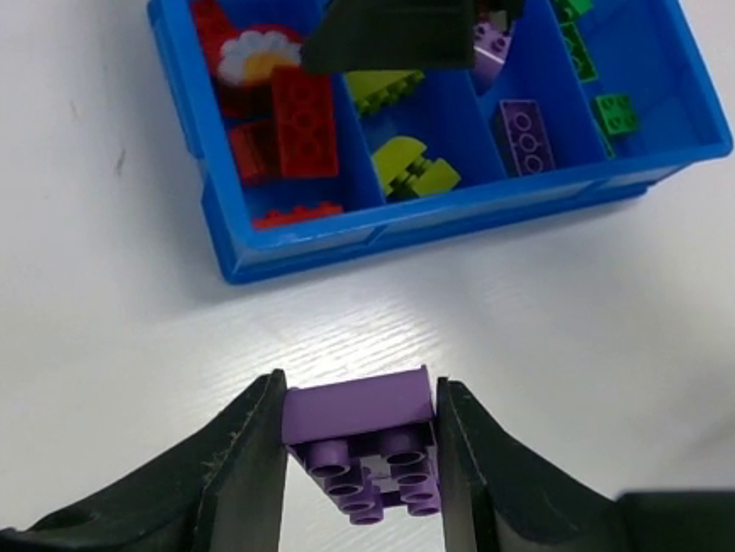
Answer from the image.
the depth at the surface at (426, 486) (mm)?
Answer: 155 millimeters
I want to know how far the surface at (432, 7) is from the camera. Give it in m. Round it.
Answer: 0.29 meters
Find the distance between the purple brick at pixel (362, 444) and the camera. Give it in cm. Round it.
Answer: 14 centimeters
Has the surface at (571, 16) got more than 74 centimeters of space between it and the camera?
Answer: No
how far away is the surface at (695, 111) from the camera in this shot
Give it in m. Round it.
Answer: 0.45 meters
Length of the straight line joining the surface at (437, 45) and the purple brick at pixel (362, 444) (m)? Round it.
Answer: 0.21 meters
